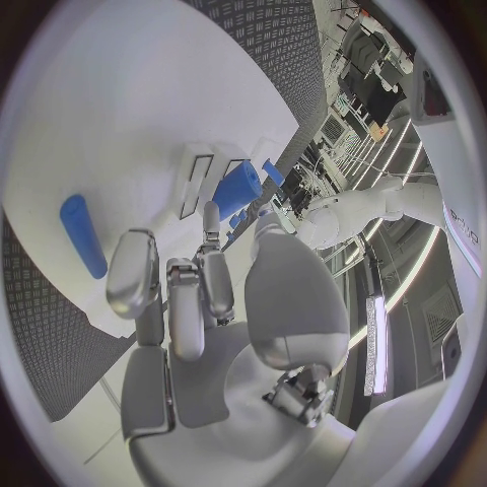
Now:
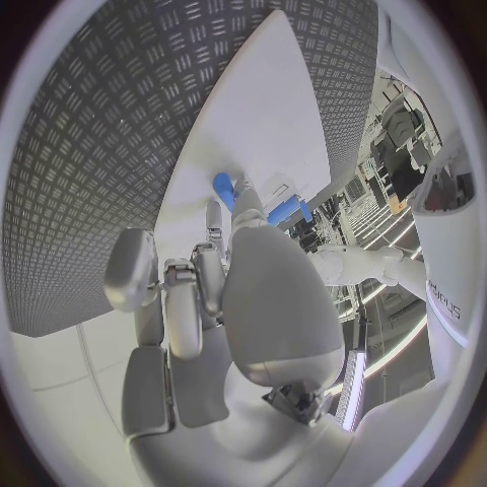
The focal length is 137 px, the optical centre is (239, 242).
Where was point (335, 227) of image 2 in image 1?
[321, 176]
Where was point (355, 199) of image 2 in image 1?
[336, 139]
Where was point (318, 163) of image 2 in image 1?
[262, 104]
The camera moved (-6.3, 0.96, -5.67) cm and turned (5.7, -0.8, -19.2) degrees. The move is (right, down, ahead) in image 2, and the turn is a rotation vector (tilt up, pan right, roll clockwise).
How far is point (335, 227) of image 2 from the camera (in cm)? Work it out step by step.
In image 1: (321, 176)
Lens distortion: too large to triangulate
Estimated depth ≈ 69.9 cm
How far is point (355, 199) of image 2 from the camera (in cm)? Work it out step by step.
In image 1: (336, 139)
Lens distortion: too large to triangulate
Estimated depth ≈ 188.3 cm
